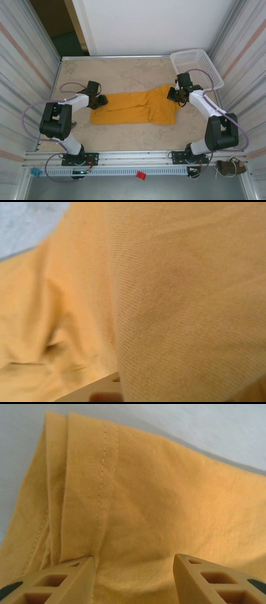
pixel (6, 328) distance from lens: 24.3 cm
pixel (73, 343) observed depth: 21.1 cm
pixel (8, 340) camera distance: 24.4 cm
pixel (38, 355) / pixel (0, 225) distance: 15.3 cm
